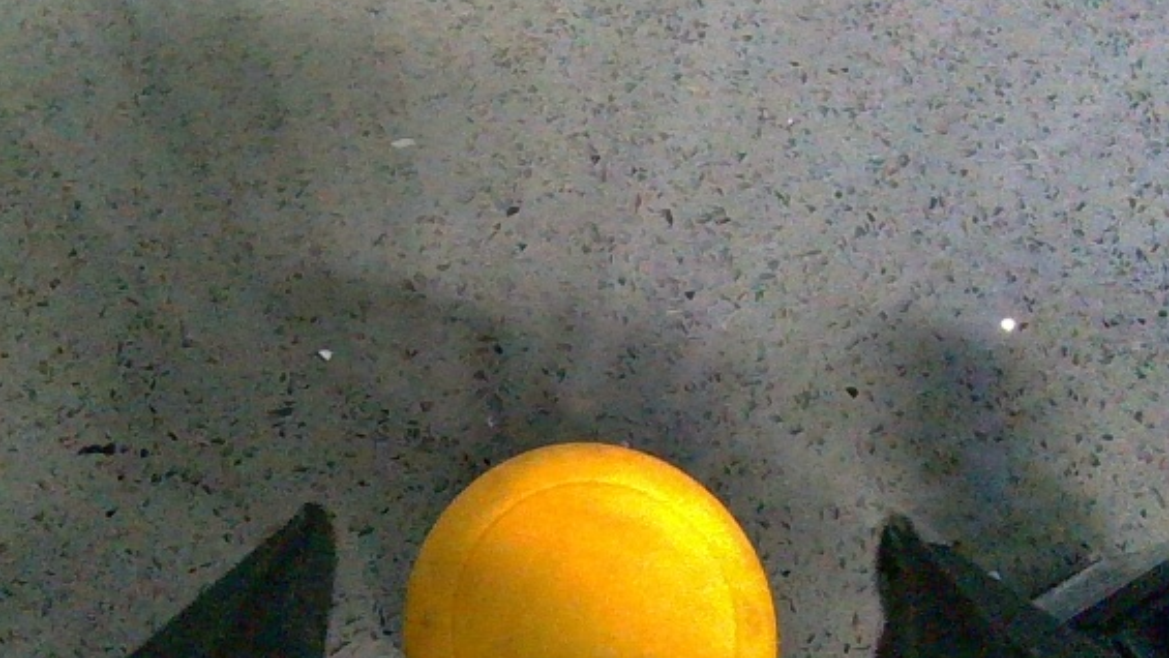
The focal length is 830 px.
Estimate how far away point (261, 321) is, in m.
0.176
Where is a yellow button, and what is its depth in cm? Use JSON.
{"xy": [592, 638], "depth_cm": 8.1}
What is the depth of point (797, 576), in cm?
15.6
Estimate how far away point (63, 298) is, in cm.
17.8
